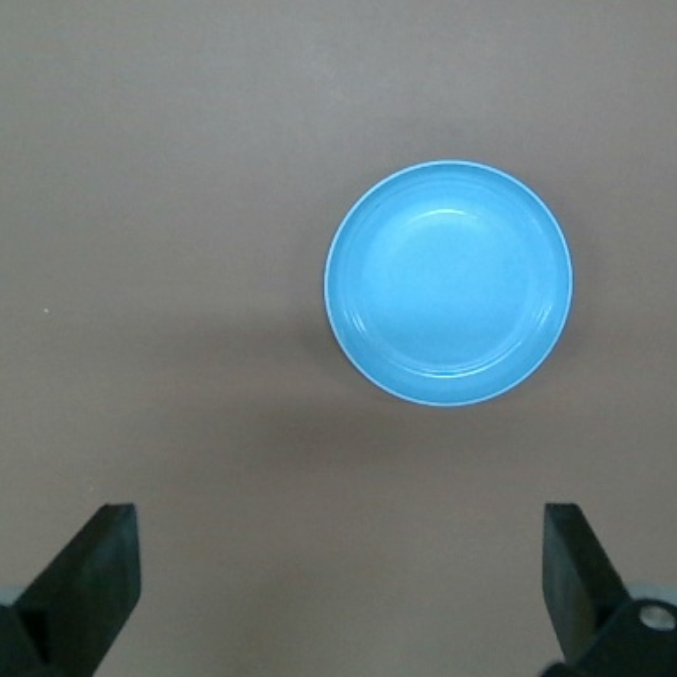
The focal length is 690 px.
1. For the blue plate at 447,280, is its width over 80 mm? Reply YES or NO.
YES
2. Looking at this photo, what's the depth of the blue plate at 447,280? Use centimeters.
56.3 cm
